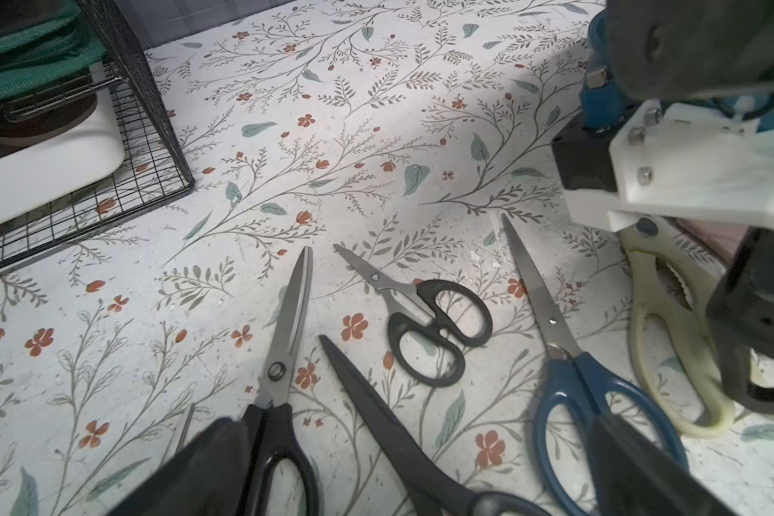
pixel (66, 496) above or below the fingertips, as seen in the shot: below
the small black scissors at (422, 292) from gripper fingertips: 0.13 m
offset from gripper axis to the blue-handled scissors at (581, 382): 0.09 m right, 0.06 m down
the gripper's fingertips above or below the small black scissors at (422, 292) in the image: below
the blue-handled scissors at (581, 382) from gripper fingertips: 0.13 m
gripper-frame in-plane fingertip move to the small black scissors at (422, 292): 0.01 m right, 0.05 m down
